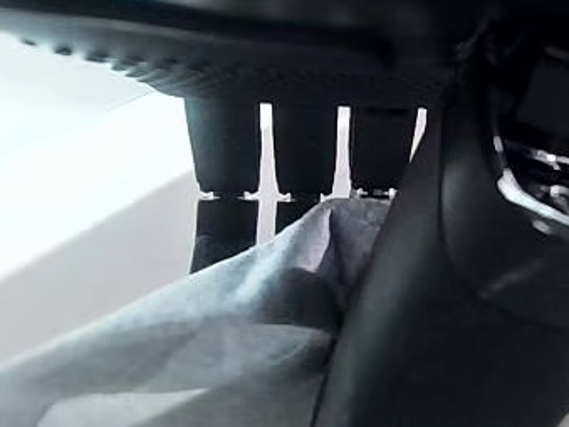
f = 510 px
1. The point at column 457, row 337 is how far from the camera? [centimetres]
7.0 cm
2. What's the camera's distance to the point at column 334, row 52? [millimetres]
67 mm
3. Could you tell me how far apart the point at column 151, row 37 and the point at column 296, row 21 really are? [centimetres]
2.0 cm
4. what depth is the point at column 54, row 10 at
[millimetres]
67 mm
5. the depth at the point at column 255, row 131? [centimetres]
14.3 cm
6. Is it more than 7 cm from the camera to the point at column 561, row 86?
no
